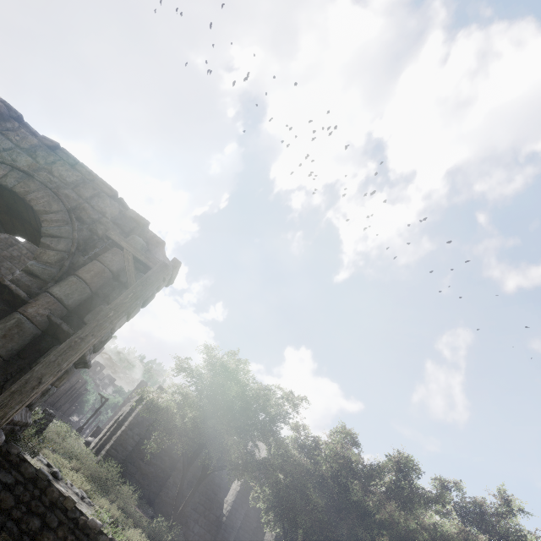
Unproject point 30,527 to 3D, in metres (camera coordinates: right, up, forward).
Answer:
(-4.16, -4.47, 4.70)

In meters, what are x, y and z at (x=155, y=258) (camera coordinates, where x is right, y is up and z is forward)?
(-3.41, 0.36, 8.00)

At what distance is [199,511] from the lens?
64.0 ft

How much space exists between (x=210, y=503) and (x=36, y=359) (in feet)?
69.2

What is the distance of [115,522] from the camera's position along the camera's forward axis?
6309 mm

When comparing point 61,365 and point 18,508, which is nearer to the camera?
point 61,365

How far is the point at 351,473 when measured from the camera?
11984 millimetres

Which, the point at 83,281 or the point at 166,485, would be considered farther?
the point at 166,485

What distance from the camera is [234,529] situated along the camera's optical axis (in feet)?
65.6

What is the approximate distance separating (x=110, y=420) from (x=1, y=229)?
52.0 meters

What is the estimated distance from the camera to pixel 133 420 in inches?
756

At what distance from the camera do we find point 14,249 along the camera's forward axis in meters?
15.5

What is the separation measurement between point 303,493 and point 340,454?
5759 mm

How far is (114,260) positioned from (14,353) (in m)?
2.76

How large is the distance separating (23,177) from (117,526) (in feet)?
29.8

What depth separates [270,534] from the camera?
71.5 ft

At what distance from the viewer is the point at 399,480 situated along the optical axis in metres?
11.5

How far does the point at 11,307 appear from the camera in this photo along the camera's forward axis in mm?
5922

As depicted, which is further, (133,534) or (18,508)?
(133,534)

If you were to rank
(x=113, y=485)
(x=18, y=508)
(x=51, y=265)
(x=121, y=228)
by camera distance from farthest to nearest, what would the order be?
(x=113, y=485) → (x=121, y=228) → (x=51, y=265) → (x=18, y=508)

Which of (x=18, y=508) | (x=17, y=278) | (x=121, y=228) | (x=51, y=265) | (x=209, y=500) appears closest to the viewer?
(x=18, y=508)

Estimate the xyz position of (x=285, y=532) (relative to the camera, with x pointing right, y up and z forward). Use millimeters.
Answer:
(903, -15974, 16516)

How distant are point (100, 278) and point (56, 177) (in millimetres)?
3549
